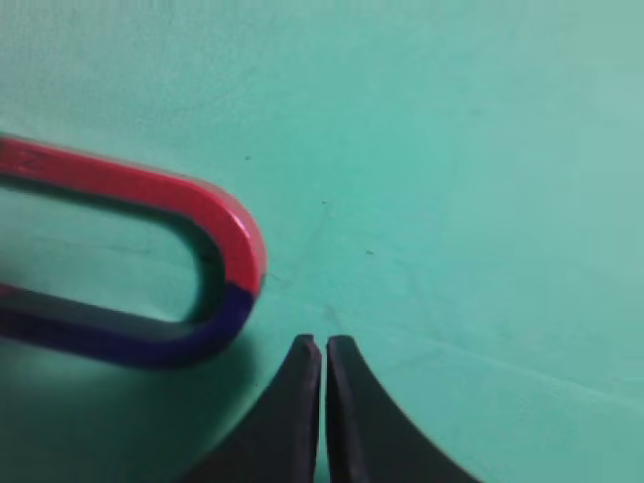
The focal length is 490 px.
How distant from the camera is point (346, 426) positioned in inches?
3.05

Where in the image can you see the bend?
(236, 273)

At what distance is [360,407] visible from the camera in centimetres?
8.2

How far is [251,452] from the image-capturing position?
2.71 inches
